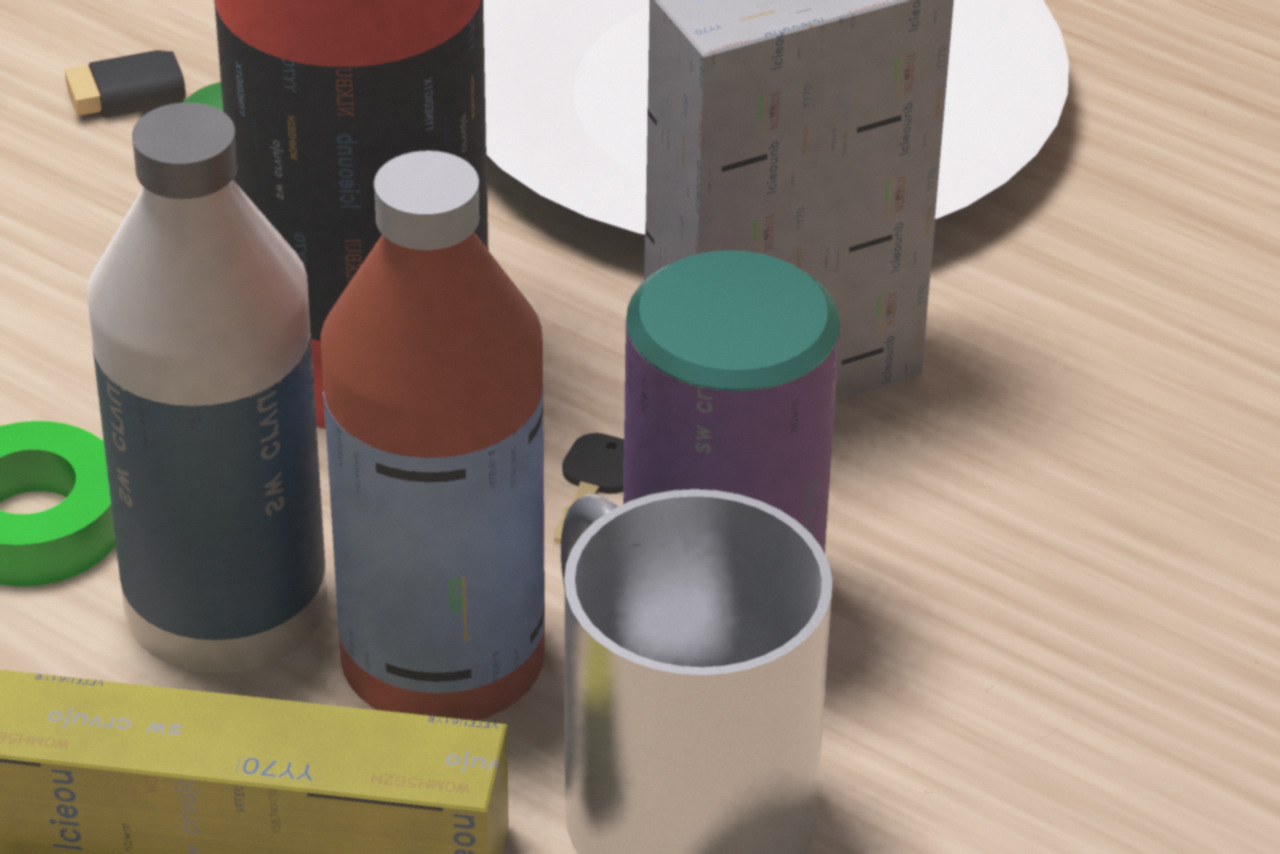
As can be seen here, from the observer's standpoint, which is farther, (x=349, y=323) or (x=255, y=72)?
(x=255, y=72)

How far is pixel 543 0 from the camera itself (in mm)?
1391

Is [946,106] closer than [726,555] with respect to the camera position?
No

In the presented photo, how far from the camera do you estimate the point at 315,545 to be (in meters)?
1.119

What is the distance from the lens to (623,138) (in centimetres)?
133.7

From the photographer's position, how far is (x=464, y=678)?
3.594ft

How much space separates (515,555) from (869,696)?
0.130 meters

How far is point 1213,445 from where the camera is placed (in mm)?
1214

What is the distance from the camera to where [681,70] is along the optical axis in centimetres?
112.0

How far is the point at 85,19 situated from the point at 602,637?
19.93 inches

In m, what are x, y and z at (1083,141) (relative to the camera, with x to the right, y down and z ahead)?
(0.171, -0.110, 1.346)

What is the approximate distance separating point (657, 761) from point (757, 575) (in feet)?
0.245

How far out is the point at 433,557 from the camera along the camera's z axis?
105.9 cm

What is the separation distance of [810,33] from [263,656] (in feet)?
0.872

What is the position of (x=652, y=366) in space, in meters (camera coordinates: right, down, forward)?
(0.004, -0.018, 1.061)

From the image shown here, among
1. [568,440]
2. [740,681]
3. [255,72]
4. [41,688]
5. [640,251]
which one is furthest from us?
[640,251]

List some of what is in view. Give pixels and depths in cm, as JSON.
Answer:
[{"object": "mug", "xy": [684, 724], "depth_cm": 100.0}, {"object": "key", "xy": [593, 468], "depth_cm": 119.6}]

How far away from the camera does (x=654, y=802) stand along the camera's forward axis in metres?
1.024
